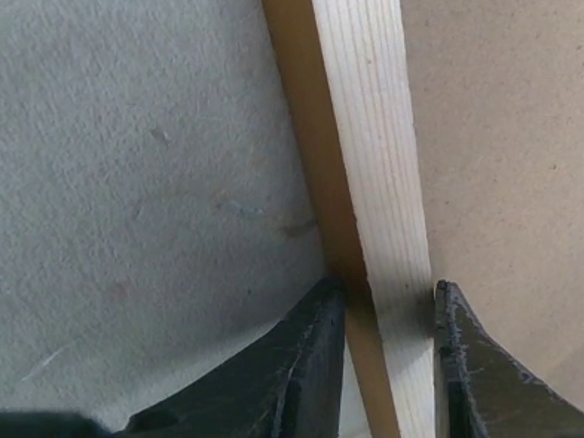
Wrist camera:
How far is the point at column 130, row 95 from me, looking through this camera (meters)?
0.108 meters

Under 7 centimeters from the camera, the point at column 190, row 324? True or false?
false

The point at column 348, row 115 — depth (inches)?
4.4 inches

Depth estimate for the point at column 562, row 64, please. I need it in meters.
0.141 meters

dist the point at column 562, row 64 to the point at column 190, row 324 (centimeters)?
10.2 centimeters

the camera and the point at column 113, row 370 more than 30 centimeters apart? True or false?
false

